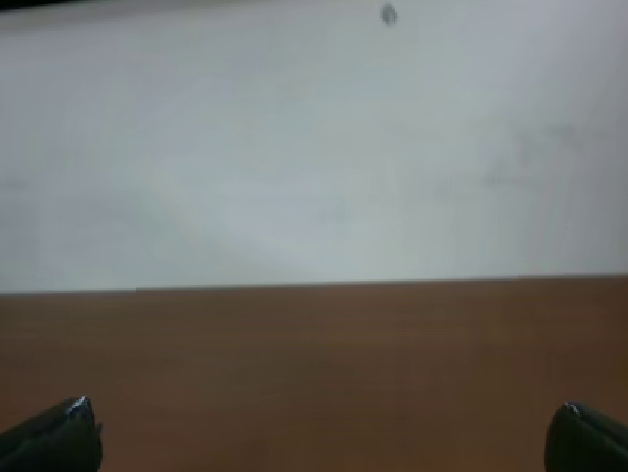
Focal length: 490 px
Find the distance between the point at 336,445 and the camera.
It's roughly 0.401m from the lens.
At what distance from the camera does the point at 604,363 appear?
About 0.459m from the camera.
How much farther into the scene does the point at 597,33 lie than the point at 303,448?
0.127m, approximately.
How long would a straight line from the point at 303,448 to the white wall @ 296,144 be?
Roughly 0.368m.
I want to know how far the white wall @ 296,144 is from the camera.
That's 0.621m.
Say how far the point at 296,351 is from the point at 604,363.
Roughly 0.312m.
